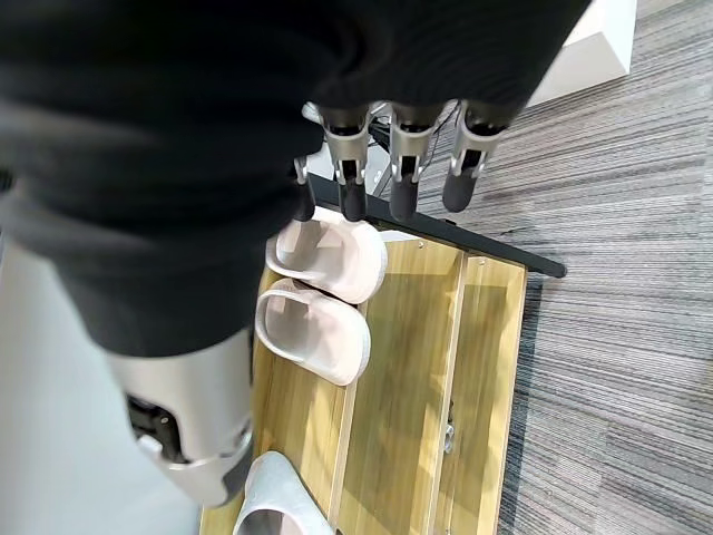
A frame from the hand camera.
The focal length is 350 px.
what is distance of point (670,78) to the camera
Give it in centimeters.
Its depth is about 53.5 centimeters.
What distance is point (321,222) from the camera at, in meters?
I'd estimate 0.421 meters.
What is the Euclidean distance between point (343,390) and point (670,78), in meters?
About 0.699 meters, straight-line.
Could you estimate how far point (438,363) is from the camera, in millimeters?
Its depth is about 504 millimeters.
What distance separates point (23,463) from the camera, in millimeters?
About 400 millimeters.
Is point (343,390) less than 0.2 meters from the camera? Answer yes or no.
No.
